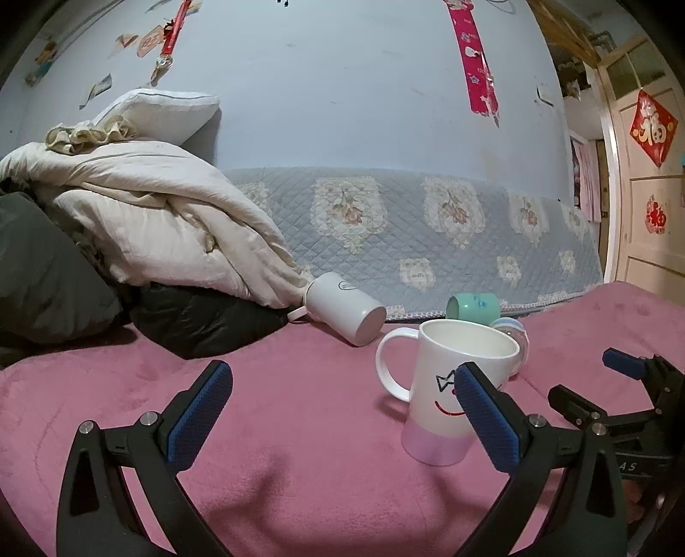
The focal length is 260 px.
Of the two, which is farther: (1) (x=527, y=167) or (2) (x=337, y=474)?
(1) (x=527, y=167)

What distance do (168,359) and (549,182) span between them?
122.5 cm

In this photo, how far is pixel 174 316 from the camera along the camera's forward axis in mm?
300

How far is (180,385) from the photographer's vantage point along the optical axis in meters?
0.25

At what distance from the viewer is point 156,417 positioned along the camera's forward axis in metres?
0.06

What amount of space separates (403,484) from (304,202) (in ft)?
2.01

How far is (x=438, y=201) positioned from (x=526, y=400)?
1.760 feet

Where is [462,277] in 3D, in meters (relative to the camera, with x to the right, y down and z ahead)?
(0.311, -0.022, 0.621)

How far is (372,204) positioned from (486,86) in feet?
2.22

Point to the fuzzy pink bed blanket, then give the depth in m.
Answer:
(300, 429), 0.200 m

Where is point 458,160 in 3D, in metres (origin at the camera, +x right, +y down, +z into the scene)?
(0.370, -0.395, 0.701)

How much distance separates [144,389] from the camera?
0.22 m

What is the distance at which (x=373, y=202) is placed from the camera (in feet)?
2.08

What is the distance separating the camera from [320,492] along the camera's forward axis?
5.30 inches

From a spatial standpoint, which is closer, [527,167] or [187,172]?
[187,172]

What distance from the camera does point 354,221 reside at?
632 mm

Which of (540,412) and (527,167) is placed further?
(527,167)

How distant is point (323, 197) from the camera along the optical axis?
0.63 m

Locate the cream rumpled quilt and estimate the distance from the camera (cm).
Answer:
(163, 232), 29.9 cm
